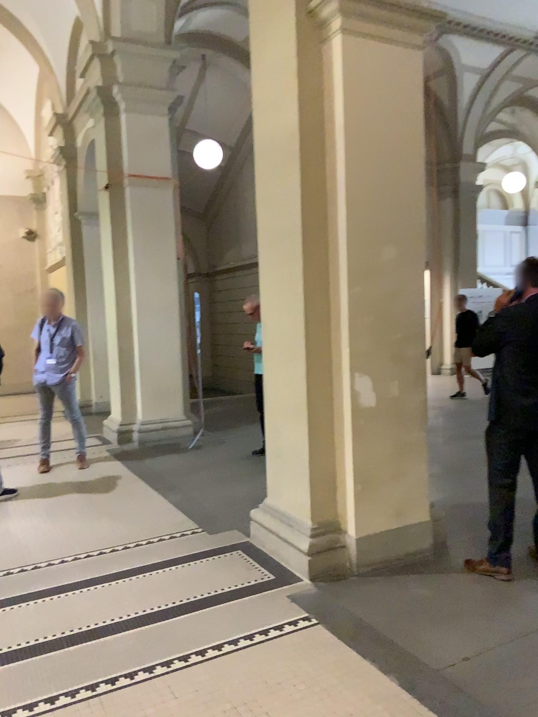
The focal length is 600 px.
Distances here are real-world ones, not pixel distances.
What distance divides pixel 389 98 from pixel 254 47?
927 mm

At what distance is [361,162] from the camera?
334 centimetres

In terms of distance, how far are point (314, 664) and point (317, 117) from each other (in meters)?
2.76

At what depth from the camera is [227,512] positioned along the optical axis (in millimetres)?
4523

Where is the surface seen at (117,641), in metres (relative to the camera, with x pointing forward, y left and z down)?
(2.78, 0.71, 1.33)

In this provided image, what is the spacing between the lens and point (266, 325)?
147 inches

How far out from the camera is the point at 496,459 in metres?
3.38

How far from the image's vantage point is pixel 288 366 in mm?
3570

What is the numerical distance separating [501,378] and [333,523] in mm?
1285

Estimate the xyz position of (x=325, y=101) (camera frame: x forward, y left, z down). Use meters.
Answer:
(3.32, -0.31, -1.42)

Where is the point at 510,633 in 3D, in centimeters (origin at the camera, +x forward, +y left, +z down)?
(276, -111, 128)

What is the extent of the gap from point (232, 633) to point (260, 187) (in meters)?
2.52

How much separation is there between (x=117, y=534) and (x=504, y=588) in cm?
248

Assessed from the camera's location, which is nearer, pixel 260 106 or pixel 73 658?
pixel 73 658

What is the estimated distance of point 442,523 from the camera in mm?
4078

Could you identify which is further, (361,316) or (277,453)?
(277,453)

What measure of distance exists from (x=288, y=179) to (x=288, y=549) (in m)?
2.19

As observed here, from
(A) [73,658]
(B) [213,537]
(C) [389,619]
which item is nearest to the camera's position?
(A) [73,658]

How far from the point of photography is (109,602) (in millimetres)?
3168

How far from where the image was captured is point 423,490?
12.0ft

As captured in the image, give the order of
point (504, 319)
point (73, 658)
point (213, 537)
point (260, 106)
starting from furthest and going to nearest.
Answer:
point (213, 537) → point (260, 106) → point (504, 319) → point (73, 658)

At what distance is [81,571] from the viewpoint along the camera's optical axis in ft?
11.7

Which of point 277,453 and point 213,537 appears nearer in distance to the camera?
point 277,453
